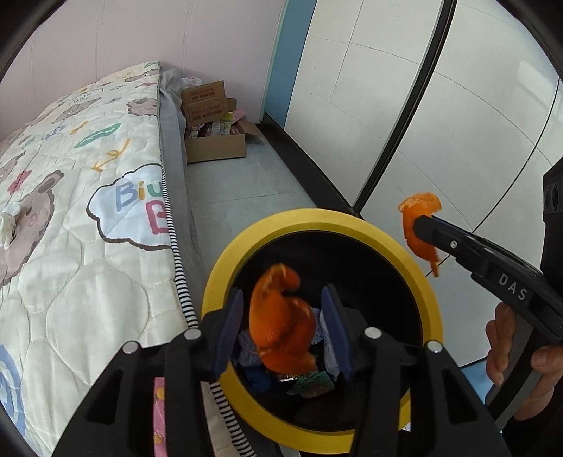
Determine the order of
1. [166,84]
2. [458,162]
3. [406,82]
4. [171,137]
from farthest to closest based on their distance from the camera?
[166,84]
[406,82]
[458,162]
[171,137]

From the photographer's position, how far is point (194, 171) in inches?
44.39

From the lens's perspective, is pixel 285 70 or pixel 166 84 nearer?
pixel 166 84

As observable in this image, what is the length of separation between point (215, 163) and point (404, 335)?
4.152 ft

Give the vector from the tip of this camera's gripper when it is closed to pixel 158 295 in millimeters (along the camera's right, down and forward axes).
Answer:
(-95, 9, 14)

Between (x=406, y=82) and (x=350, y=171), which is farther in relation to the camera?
(x=350, y=171)

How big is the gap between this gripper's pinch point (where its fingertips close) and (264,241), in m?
0.11

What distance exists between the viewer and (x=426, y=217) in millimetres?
136

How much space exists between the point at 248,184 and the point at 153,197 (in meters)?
0.98

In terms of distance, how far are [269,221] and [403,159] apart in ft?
1.93

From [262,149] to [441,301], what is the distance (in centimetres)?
136.8

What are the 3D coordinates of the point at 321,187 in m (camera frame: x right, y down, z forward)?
(0.198, -0.254, 1.043)

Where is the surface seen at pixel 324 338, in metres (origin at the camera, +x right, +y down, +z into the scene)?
(0.076, 0.176, 0.349)

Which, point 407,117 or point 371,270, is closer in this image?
point 371,270

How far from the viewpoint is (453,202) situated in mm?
466

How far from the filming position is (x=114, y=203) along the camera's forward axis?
18.1cm

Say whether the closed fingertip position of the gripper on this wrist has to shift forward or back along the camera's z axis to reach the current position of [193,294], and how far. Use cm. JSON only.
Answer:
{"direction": "forward", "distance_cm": 3.6}

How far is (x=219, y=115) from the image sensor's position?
3.811 ft

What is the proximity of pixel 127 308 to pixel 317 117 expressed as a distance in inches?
41.65

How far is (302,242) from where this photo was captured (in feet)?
0.90

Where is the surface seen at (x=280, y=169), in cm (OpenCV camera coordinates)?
(-0.3, -43.4, 129.8)

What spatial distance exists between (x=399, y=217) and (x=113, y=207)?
0.76 metres

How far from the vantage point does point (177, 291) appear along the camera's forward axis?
0.15 metres

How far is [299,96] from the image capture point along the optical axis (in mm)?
998

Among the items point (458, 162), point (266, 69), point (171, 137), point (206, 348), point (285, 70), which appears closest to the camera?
point (206, 348)

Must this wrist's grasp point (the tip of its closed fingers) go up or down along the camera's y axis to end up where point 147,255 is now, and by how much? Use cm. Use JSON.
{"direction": "up", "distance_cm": 2.1}

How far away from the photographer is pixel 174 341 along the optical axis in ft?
0.23
